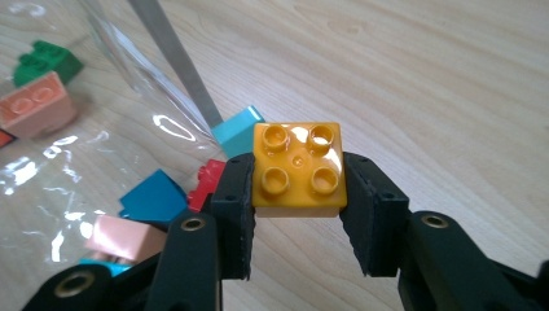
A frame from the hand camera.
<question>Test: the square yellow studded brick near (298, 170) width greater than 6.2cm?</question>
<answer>No.</answer>
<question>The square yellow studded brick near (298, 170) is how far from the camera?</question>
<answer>Depth: 94mm.</answer>
